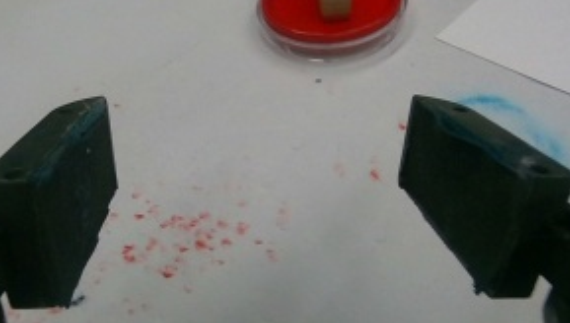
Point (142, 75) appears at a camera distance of 22.6 centimetres.
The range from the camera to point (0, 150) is 20.1 centimetres.
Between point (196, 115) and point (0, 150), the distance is 10.2 centimetres.
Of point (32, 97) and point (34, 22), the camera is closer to point (32, 97).
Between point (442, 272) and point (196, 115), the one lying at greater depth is point (196, 115).
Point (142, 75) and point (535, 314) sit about 20.0 centimetres from each other.
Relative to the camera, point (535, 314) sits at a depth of 14.7 centimetres.
